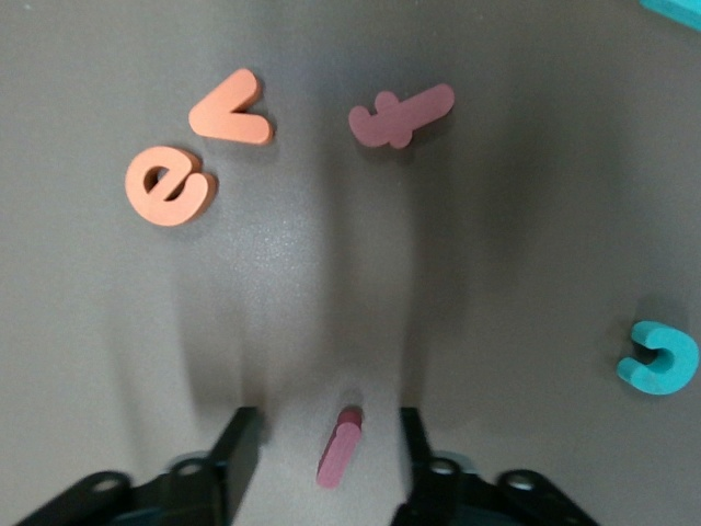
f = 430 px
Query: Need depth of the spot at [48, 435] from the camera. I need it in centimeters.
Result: Roughly 16.0 cm from the viewpoint.
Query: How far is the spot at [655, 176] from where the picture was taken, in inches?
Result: 5.5 in.
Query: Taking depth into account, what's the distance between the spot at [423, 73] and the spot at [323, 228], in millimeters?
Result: The distance is about 60 mm.
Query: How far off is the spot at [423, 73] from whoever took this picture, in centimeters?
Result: 13.7 cm or so.
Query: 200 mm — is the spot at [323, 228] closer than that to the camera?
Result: yes
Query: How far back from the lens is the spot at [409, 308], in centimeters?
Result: 14.9 cm, roughly.
